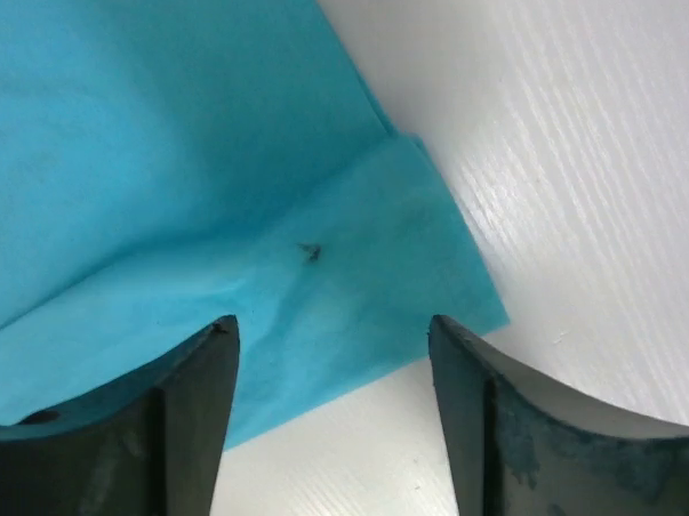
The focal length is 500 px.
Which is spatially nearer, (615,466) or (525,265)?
(615,466)

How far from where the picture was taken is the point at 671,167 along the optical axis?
20.5 cm

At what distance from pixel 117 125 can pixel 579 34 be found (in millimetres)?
192

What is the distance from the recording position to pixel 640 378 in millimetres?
243

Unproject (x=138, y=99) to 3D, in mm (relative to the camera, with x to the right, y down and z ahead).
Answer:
(-88, -67, 209)

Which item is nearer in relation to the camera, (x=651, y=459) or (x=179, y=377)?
(x=651, y=459)

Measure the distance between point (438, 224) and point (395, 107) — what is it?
53 millimetres

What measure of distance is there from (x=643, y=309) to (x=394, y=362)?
4.66 inches

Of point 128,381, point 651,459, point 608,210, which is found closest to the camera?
point 651,459

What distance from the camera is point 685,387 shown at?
24.3cm

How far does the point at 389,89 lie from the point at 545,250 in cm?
9.9

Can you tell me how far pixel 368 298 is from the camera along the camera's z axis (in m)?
0.236

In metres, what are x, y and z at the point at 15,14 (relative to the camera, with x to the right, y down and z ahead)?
(-0.135, -0.100, 0.200)

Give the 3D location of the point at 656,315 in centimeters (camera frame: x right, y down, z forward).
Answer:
(14.5, 2.7, 23.0)

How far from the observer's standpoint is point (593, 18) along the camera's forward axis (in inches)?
7.38

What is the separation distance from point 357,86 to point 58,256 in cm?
16.5

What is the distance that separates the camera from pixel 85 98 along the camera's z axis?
0.210m

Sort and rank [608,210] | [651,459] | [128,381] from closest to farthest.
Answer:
1. [651,459]
2. [128,381]
3. [608,210]

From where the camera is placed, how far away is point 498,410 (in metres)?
0.086

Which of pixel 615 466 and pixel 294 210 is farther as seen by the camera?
pixel 294 210

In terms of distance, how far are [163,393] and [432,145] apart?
157mm

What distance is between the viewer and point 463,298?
9.15 inches

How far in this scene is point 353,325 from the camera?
0.792ft
